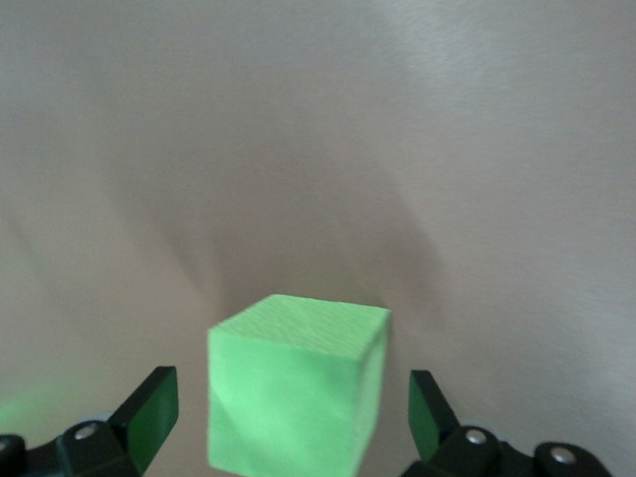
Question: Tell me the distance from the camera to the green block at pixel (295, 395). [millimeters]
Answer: 147 mm, roughly.

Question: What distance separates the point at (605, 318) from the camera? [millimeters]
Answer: 162 mm, roughly.

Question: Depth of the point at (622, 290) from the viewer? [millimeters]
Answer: About 159 mm from the camera.

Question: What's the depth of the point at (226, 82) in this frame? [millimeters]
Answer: I'd estimate 204 mm.

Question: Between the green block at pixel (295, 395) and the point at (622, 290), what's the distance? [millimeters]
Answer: I'd say 138 mm.

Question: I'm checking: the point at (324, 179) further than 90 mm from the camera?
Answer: yes

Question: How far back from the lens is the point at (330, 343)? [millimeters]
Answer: Roughly 153 mm from the viewpoint.

